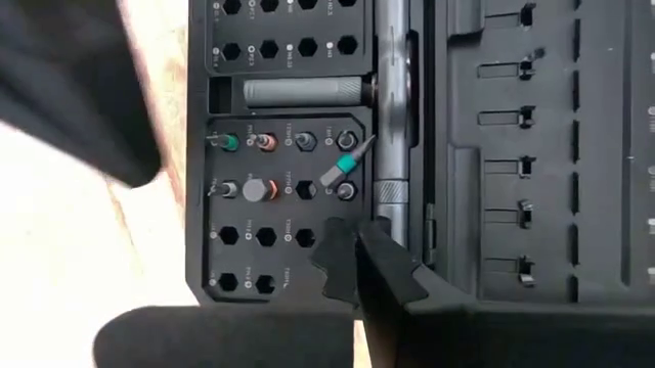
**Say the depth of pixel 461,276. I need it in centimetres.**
11.5 cm.

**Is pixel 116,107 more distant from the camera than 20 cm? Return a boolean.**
False

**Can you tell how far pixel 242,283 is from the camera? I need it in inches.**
5.1 in.

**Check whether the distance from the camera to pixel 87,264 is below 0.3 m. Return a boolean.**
True

